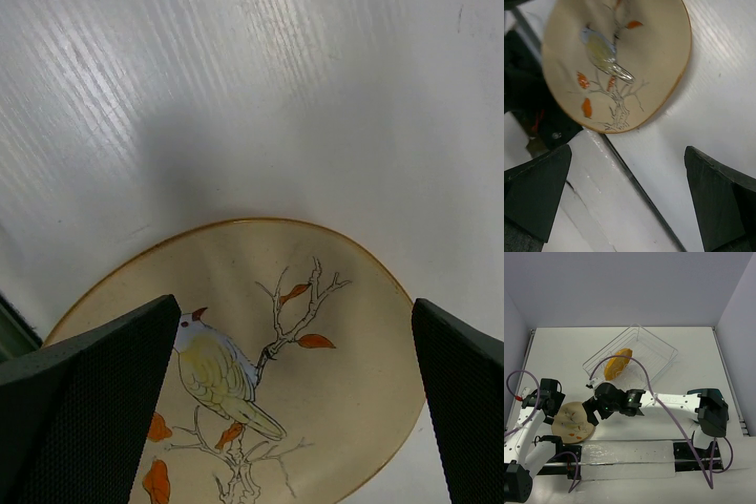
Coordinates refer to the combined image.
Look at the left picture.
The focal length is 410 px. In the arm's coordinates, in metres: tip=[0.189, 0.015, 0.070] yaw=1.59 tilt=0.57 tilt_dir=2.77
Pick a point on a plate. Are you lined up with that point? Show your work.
Plate: at (289, 408)
Where the gripper would land: (272, 255)
Error right in the picture ~ 0.008 m
Error up in the picture ~ -0.098 m
Picture right, in the arm's axes = (cos(yaw), sin(yaw)) = (cos(1.59), sin(1.59)) = (-0.019, 1.000)
Picture up, in the arm's axes = (-sin(yaw), cos(yaw)) = (-1.000, -0.019)
Move = error right * picture right + error up * picture up = 0.008 * (-0.019, 1.000) + (-0.098) * (-1.000, -0.019) = (0.098, 0.010) m
Target = tip + move = (0.189, 0.015) + (0.098, 0.010) = (0.287, 0.025) m
Distance to move = sqrt(0.098**2 + 0.010**2) = 0.099 m
Lined up (within 0.02 m)? 0.099 >= 0.02, so no
